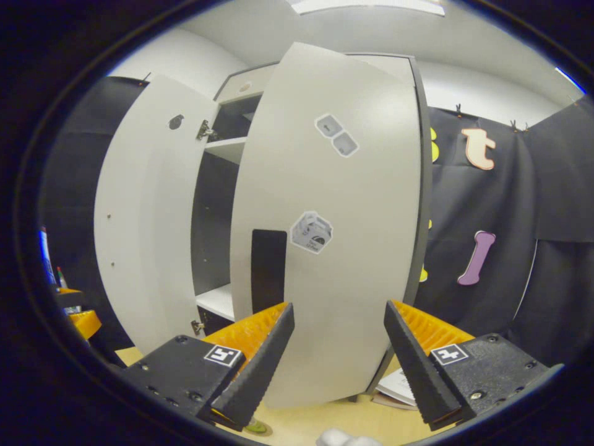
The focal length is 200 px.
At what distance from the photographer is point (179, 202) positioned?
0.404m

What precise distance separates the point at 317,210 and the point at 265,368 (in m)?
0.228

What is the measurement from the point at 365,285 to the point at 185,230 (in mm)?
420

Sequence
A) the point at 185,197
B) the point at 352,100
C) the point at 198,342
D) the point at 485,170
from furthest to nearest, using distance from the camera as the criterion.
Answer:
the point at 485,170 > the point at 185,197 > the point at 352,100 > the point at 198,342

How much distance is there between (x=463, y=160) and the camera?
63.0 centimetres

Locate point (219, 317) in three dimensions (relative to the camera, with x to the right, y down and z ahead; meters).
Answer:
(-0.264, 0.332, 0.532)

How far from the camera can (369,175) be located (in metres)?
0.262

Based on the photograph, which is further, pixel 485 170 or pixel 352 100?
pixel 485 170

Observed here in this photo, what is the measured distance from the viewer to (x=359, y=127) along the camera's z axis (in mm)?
260

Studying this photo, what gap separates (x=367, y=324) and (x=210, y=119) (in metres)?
0.625

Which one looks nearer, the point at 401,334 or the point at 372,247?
the point at 401,334

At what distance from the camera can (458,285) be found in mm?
633

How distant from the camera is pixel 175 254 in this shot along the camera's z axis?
15.87 inches

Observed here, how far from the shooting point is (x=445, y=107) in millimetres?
654

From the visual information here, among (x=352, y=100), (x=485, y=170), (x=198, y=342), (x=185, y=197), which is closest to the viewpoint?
(x=198, y=342)

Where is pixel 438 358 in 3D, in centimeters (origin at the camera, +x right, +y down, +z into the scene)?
(5.9, 7.1, 5.1)

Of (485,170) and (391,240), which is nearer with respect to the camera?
(391,240)

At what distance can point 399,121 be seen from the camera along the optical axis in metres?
0.250

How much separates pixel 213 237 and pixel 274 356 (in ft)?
1.592

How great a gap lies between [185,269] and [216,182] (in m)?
0.272

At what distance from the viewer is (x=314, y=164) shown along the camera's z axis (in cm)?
27.1

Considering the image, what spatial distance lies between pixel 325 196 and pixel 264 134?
147 millimetres

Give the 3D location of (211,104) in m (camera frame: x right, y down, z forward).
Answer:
(-0.245, -0.347, 0.398)
